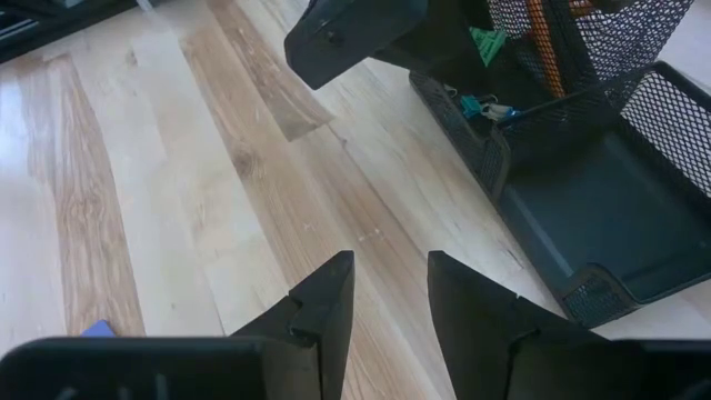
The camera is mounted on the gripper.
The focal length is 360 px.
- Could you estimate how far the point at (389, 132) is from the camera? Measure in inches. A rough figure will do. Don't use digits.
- ten inches
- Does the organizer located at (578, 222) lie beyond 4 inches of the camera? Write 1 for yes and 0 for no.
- 1
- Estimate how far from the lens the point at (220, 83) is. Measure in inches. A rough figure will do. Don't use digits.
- twelve inches
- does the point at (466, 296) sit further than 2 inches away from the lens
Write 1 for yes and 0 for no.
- 1
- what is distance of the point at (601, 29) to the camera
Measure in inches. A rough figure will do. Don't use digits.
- eight inches
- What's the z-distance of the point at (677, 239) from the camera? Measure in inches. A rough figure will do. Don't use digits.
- eight inches
